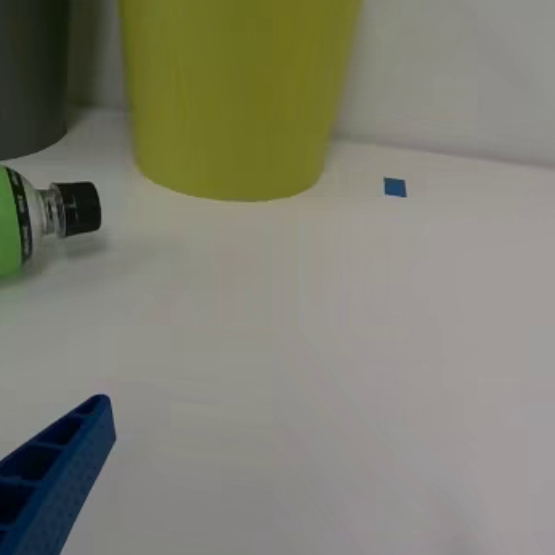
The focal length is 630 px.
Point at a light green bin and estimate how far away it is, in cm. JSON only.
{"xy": [243, 15], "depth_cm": 40.6}
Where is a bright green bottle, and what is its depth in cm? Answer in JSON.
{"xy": [13, 220], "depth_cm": 32.5}
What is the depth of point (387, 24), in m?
0.592
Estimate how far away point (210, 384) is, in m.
0.301
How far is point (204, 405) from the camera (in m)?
0.288
